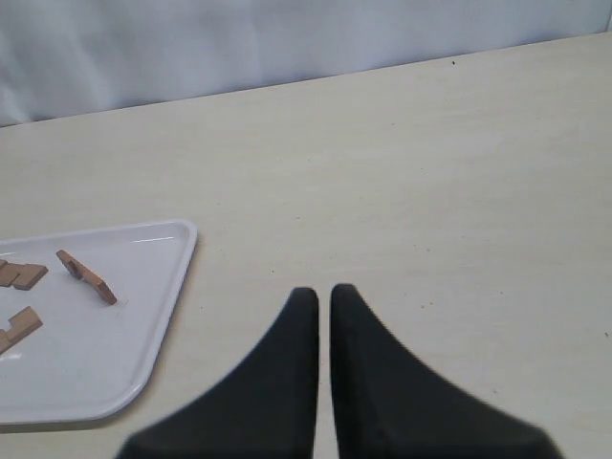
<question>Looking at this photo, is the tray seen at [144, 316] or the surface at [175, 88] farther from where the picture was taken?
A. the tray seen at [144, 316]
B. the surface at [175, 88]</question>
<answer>B</answer>
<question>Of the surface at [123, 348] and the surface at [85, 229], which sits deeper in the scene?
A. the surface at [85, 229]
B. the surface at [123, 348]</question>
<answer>A</answer>
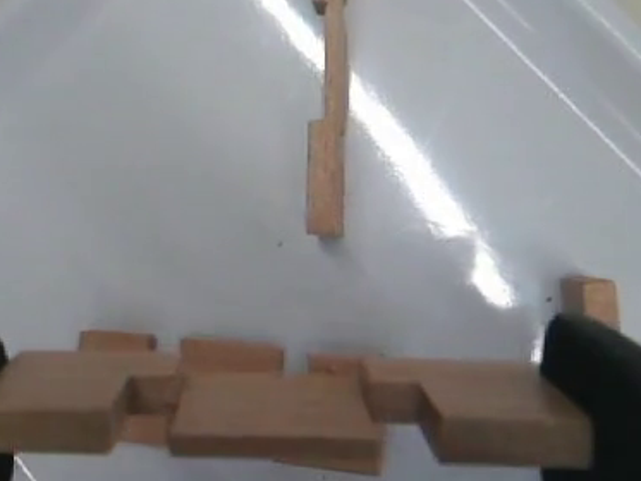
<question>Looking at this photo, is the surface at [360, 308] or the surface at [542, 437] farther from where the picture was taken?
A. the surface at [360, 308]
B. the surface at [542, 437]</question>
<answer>A</answer>
